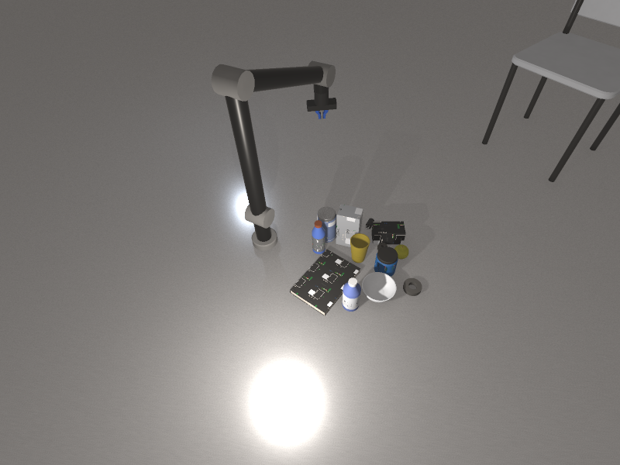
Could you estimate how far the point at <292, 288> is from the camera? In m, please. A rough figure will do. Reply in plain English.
It's roughly 1.4 meters from the lens.
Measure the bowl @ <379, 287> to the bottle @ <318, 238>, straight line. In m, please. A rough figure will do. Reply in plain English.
It's about 0.3 meters.
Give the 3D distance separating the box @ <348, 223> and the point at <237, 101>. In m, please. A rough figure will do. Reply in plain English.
0.6 meters
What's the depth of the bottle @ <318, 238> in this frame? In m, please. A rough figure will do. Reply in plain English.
Estimated at 1.5 meters.
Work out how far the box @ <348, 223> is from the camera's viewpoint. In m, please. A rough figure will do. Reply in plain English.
Somewhere near 1.5 meters.
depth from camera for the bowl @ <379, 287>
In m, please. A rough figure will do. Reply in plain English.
About 1.4 meters.
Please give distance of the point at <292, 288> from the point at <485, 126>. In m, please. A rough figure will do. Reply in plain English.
Best guess: 1.5 meters.
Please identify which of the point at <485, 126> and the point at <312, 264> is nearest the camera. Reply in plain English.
The nearer one is the point at <312, 264>.
